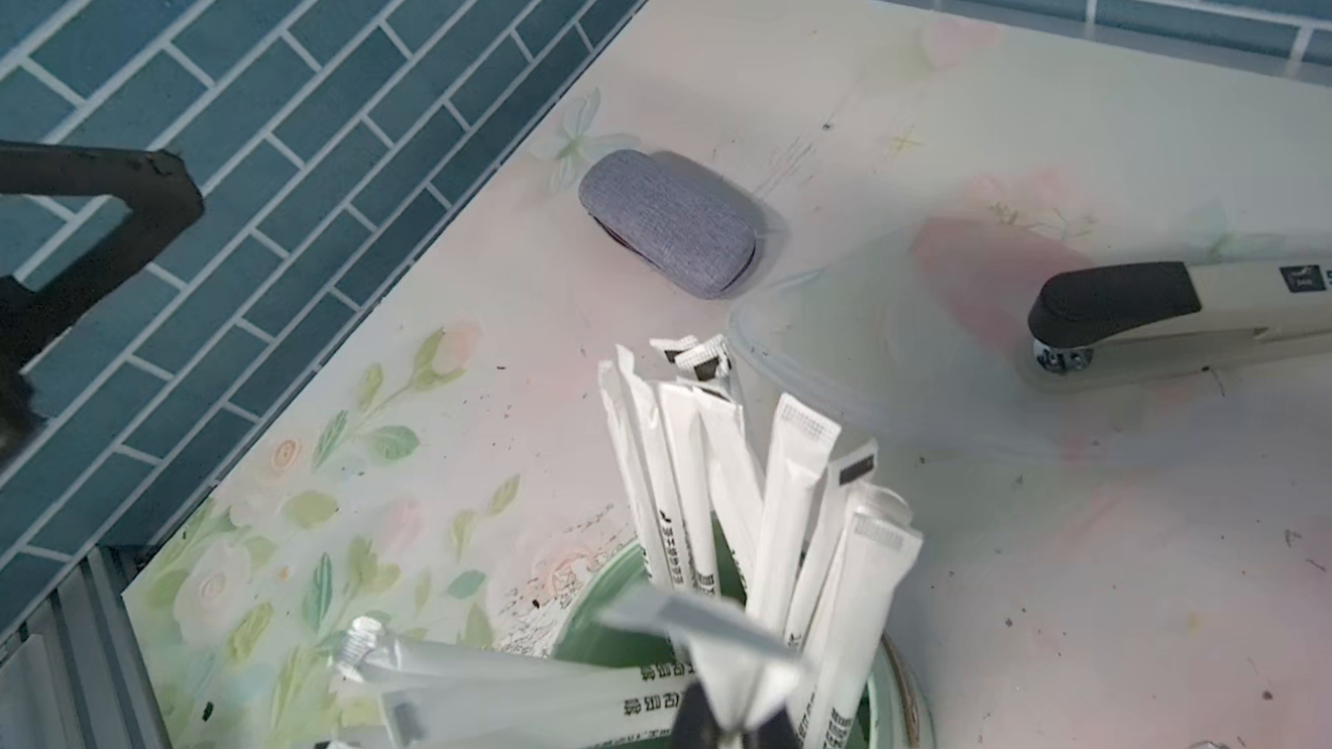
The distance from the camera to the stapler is 310 mm.
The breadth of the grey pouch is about 59 mm.
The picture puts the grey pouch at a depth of 466 mm.
